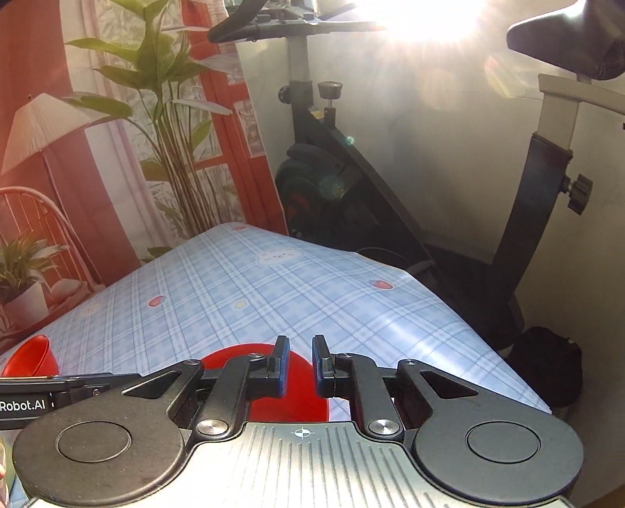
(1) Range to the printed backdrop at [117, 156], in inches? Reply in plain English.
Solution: The distance between the camera and the printed backdrop at [117, 156] comes out to 20.5 inches.
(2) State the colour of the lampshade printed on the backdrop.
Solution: The lampshade is a pale cream colour.
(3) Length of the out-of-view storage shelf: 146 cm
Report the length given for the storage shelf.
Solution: The storage shelf is 146 cm long.
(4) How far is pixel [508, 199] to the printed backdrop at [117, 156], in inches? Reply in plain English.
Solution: The distance from pixel [508, 199] to the printed backdrop at [117, 156] is 37.7 inches.
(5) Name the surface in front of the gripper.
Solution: A table with a plaid cloth
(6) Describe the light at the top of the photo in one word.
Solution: Glaring
